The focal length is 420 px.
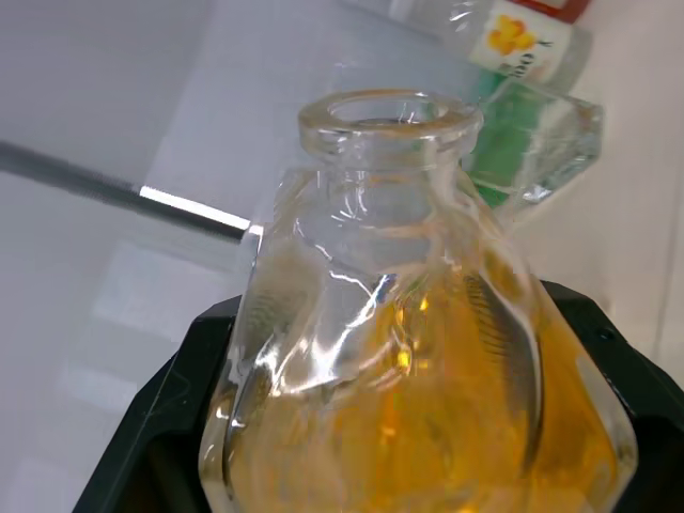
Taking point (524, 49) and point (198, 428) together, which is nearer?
point (198, 428)

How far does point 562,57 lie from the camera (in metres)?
0.39

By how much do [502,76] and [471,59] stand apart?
3.7cm

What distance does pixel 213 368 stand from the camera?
6.5 centimetres

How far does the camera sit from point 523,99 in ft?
1.08

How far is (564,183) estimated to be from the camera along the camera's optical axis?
1.149 feet

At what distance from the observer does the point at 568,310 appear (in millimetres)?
72

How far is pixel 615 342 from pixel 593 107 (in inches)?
13.30

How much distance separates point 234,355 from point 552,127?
336 millimetres

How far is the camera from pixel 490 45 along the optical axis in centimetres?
40.0

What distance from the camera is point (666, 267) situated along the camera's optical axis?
231mm

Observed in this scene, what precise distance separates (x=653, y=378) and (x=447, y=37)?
425 mm

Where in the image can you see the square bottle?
(407,352)

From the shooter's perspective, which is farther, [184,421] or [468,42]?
[468,42]

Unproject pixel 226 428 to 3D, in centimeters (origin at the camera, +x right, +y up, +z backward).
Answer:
(-1.7, -2.5, -6.1)

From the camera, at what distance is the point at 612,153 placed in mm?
316

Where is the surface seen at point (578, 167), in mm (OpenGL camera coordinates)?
(188, 71, -333)
